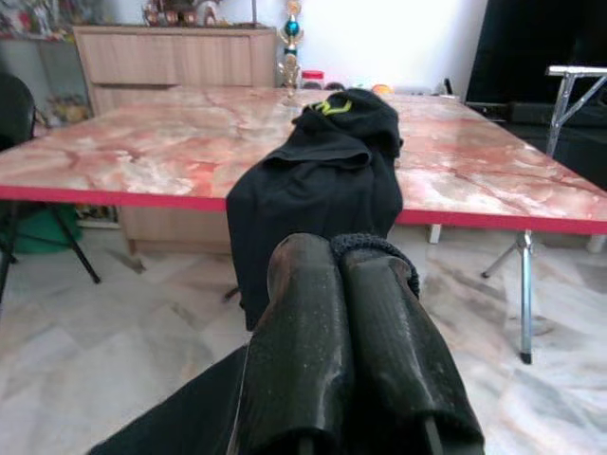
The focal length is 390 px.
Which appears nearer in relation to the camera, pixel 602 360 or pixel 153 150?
pixel 153 150

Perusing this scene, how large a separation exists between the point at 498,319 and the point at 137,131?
1.302 meters

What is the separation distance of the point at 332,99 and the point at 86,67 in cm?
104.5

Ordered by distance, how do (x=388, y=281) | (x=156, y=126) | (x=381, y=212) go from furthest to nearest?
1. (x=156, y=126)
2. (x=381, y=212)
3. (x=388, y=281)

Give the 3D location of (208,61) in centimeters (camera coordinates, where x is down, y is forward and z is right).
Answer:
(-53.6, 123.6, -31.2)

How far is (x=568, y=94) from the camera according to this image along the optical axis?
1026mm

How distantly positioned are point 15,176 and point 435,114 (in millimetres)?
868

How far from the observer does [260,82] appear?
1.358m

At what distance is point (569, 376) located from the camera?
3.730 feet

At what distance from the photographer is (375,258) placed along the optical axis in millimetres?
84

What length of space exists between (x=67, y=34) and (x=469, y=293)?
1860 mm

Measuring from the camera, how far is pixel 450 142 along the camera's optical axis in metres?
0.728

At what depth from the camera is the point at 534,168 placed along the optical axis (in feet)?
1.988

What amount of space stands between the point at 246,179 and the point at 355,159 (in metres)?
0.150

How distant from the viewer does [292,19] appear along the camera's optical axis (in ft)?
5.398

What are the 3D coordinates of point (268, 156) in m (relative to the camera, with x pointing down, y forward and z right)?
(-0.098, 0.540, -0.050)

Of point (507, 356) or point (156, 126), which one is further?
point (507, 356)

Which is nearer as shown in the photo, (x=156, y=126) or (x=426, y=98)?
(x=156, y=126)

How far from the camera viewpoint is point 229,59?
4.033 feet

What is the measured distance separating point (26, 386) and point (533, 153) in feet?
4.469

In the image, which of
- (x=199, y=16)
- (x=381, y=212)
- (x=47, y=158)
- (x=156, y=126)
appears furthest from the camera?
(x=199, y=16)

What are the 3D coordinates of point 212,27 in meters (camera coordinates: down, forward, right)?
(-0.630, 1.206, -0.290)

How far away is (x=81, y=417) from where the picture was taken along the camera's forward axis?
96.7cm
